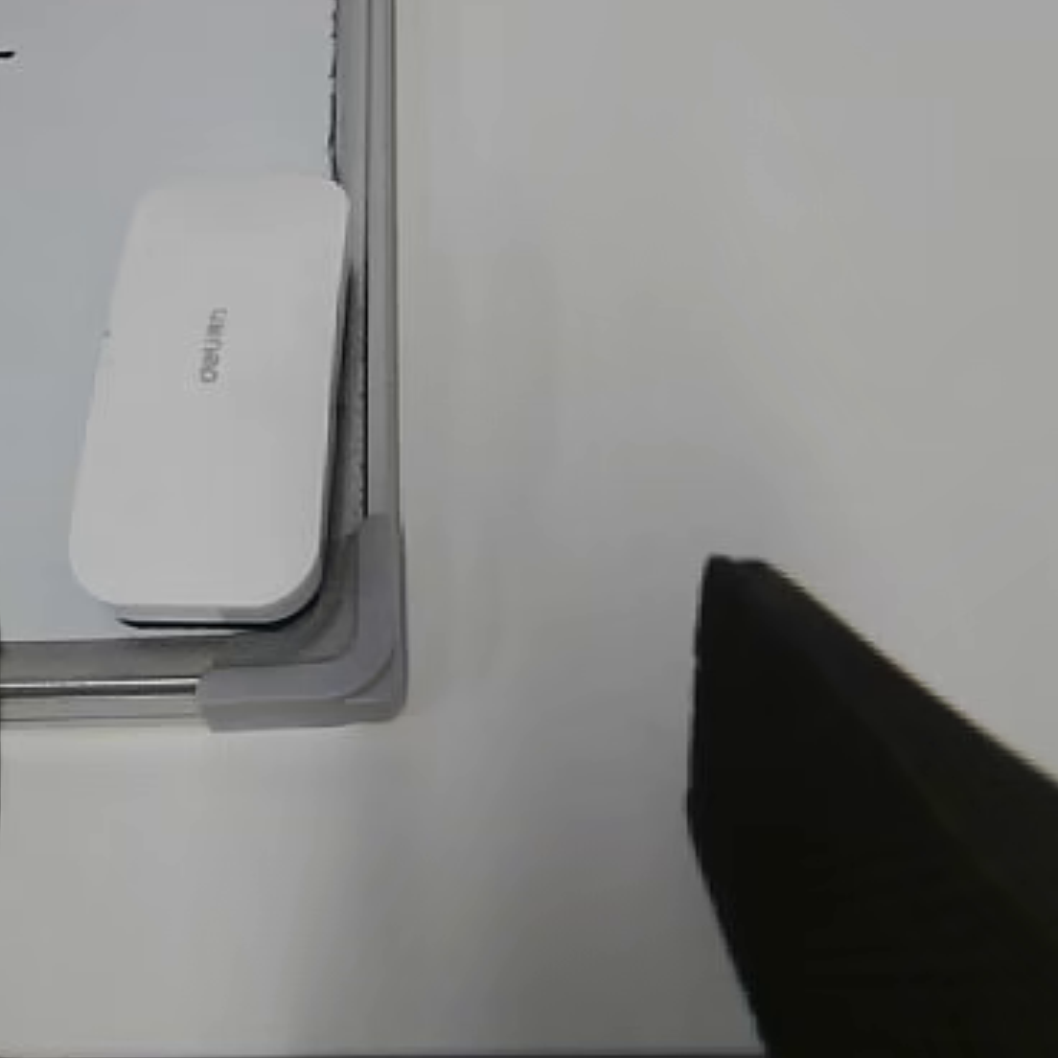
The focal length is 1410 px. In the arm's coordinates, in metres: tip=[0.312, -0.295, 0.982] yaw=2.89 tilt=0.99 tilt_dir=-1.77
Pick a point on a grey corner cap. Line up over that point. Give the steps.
Grey corner cap: pixel (334, 645)
Where the gripper would land: (403, 1022)
Gap right in the picture ≈ -0.012 m
Gap up in the picture ≈ 0.080 m
Picture right, in the arm's axes = (cos(yaw), sin(yaw)) = (cos(2.89), sin(2.89)) = (-0.969, 0.249)
Picture up, in the arm's axes = (-sin(yaw), cos(yaw)) = (-0.249, -0.969)
Move = gap right × picture right + gap up × picture up = -0.012 × (-0.969, 0.249) + 0.080 × (-0.249, -0.969) = (-0.008, -0.081) m
Target = tip + move = (0.312, -0.295) + (-0.008, -0.081) = (0.304, -0.376) m
Length of the move = √((-0.008)² + (-0.081)²) = 0.081 m
Lined up before the move (within 0.02 m)? 0.081 ≥ 0.02, so no
